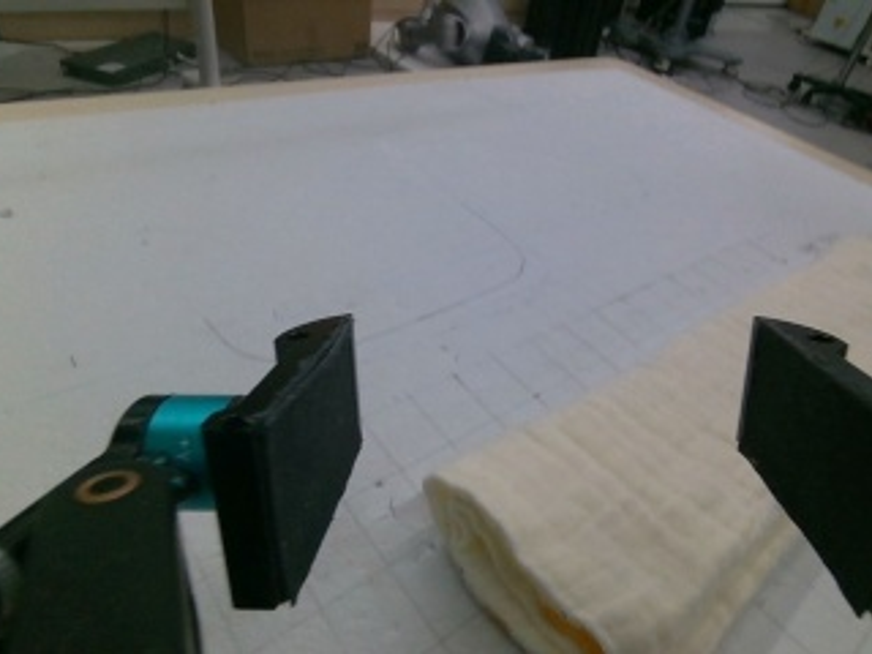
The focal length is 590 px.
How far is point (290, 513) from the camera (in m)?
0.071
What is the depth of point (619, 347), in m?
0.250
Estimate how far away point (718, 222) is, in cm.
36.1
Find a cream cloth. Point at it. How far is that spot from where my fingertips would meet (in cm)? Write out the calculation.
Where the fingertips would meet: pixel (544, 366), depth ~ 11.4 cm
Cream cloth: pixel (619, 532), depth ~ 15.2 cm
Ahead = object depth - fingertip depth = 15.2 - 11.4 = 3.8 cm
Right of the fingertips ~ 2.3 cm
Down from the fingertips ~ 4.5 cm
Total distance = sqrt(ahead**2 + right**2 + down**2) = sqrt(3.8**2 + 2.3**2 + 4.5**2) = 6.3 cm
